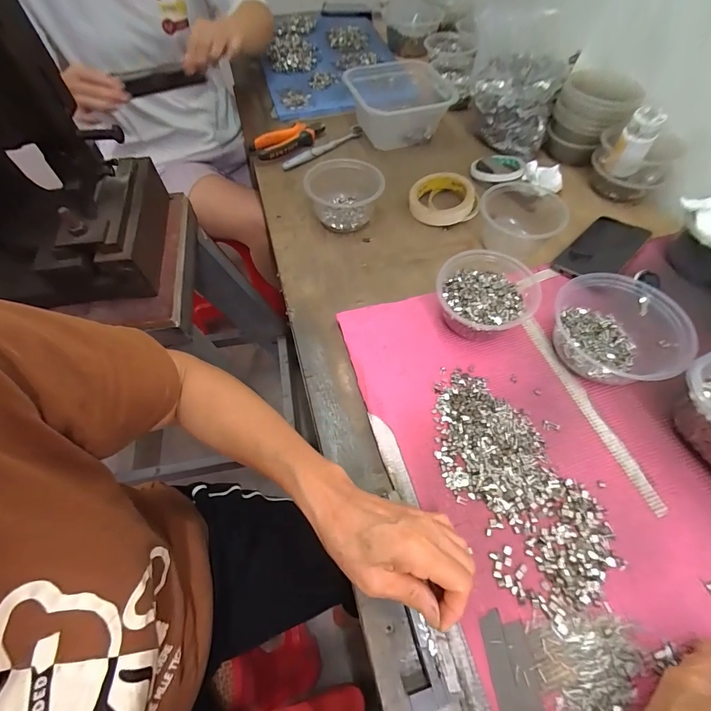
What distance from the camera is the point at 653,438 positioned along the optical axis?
0.378 metres

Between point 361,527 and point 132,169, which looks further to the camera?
point 132,169

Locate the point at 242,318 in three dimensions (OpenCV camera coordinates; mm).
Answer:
(-317, -102, 1016)

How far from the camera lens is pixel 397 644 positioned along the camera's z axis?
30.1 centimetres

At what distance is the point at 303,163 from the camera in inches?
25.25

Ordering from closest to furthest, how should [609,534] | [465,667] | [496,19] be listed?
[465,667] < [609,534] < [496,19]

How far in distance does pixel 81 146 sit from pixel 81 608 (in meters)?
0.504

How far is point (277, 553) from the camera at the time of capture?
53.8 centimetres

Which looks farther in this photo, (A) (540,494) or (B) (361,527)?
(A) (540,494)

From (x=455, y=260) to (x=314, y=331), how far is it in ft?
0.638

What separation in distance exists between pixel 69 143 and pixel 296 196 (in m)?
0.299

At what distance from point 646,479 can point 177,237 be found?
0.722 m

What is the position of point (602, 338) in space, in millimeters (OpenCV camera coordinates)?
(294, -20, 432)

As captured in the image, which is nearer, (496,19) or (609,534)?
(609,534)

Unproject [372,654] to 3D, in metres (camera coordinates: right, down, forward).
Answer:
(0.014, 0.248, 0.301)

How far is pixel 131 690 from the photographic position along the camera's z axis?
24.5 centimetres

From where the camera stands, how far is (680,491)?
351 millimetres

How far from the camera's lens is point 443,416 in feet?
1.283

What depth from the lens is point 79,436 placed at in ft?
0.827

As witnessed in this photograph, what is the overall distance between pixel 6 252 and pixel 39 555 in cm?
48.0

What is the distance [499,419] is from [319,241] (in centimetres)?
35.7

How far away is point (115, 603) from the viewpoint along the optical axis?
0.244 m

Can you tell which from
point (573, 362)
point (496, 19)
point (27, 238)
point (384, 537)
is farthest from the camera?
point (496, 19)
